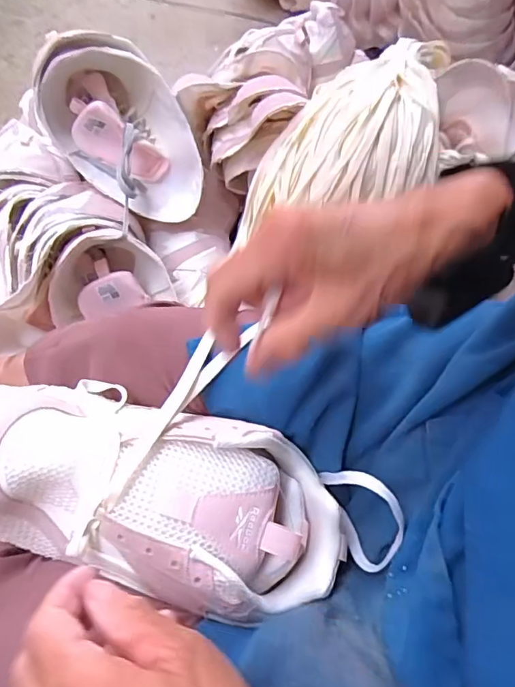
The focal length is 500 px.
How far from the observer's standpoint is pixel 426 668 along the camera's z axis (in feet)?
0.930

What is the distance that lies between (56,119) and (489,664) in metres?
0.680

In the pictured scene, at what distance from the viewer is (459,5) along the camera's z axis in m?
0.826

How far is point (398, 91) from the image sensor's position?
52.7 cm

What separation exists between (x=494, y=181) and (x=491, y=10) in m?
0.829

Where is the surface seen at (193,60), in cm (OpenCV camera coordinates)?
(-14.4, -63.8, 107.3)

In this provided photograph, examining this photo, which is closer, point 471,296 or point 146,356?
point 471,296

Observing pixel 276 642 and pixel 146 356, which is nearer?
pixel 276 642

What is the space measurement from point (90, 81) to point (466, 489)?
666 mm

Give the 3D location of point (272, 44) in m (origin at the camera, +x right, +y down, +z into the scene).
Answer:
(0.024, -0.474, 0.756)

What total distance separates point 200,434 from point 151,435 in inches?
1.18

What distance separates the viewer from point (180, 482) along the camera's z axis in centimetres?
30.2

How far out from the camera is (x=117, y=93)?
26.71 inches

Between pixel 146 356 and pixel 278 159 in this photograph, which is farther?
pixel 278 159

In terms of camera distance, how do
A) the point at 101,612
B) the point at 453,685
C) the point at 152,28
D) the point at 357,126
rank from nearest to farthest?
the point at 101,612
the point at 453,685
the point at 357,126
the point at 152,28

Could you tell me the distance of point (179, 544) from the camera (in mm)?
292

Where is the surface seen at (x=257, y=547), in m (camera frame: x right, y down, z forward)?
(-0.001, 0.119, 0.304)

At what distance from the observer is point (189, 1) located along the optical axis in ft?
3.850

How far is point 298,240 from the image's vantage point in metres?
0.223

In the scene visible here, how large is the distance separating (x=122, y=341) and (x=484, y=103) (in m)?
0.499

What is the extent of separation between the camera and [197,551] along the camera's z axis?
0.949ft

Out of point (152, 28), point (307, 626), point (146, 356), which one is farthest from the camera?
point (152, 28)

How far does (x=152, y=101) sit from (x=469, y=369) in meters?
0.535
